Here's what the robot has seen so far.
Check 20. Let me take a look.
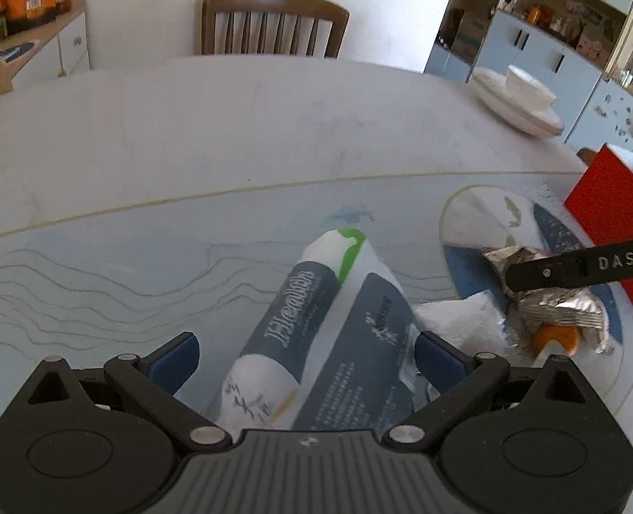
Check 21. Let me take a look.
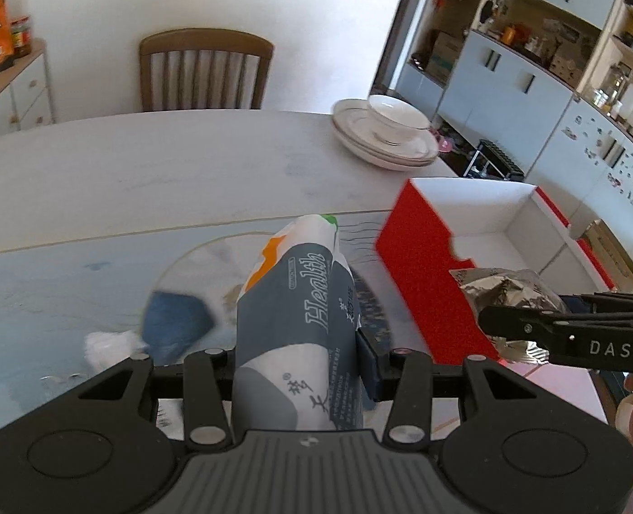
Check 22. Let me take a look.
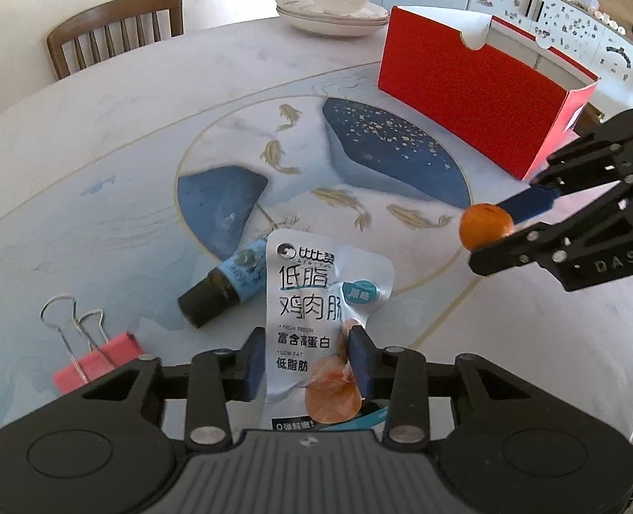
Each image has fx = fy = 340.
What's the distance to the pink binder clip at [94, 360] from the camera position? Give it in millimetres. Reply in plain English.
Close to 136 mm.
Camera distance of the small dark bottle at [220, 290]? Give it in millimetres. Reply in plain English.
Approximately 171 mm.
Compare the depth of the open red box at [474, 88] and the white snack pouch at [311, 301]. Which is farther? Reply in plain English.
My answer is the open red box.
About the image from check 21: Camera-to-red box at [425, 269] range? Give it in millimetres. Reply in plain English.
It's 336 mm away.
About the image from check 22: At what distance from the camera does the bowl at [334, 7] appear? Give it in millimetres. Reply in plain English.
448 mm or so.
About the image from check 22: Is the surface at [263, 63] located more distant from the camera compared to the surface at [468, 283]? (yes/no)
yes
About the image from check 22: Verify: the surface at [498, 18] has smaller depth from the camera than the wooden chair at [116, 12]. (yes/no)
yes
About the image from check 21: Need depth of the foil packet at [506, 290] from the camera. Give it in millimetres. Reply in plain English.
Roughly 191 mm from the viewpoint.
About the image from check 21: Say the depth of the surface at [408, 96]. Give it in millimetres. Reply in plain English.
2784 mm from the camera.
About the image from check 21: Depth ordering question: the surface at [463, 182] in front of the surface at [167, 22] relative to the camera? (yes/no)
yes
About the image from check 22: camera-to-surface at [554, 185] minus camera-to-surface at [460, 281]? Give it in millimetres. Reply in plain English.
About -45 mm.
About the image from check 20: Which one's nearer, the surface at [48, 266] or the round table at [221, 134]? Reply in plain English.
The surface at [48, 266] is closest.
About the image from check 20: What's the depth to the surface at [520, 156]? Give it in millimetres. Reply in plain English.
417 mm.
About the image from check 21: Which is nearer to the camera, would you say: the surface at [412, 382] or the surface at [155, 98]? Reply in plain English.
The surface at [412, 382] is in front.
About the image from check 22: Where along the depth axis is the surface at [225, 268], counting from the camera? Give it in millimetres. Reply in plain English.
Somewhere near 176 mm.
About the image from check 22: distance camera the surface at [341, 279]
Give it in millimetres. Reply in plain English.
Estimated at 159 mm.
